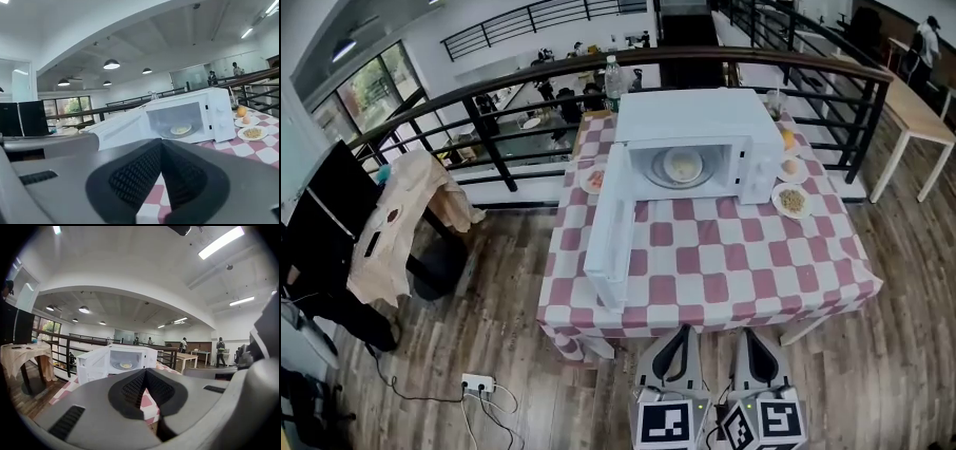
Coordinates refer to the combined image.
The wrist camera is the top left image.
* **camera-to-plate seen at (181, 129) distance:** 63 centimetres
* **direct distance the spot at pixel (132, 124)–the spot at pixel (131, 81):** 449 centimetres
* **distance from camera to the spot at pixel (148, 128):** 64 centimetres
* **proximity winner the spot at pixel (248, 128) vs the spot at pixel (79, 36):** the spot at pixel (248, 128)
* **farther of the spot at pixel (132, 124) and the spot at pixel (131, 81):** the spot at pixel (131, 81)
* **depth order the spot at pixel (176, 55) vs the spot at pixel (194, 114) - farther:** the spot at pixel (176, 55)
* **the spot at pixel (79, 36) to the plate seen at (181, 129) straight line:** 209 centimetres
